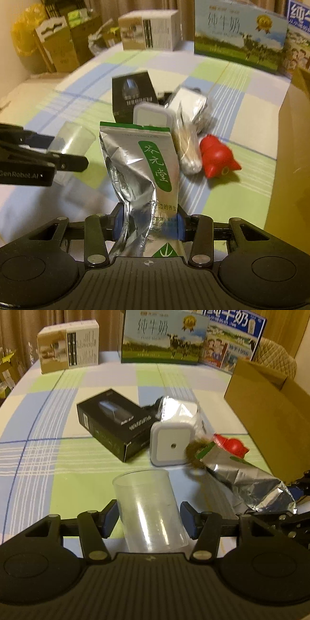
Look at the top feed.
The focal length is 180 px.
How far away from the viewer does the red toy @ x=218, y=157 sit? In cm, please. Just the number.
21.9
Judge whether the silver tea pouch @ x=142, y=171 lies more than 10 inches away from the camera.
no
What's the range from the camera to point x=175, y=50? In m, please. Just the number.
0.538
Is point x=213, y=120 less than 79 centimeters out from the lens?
yes
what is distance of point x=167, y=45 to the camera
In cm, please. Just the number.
51.3
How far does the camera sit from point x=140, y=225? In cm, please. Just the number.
10.7
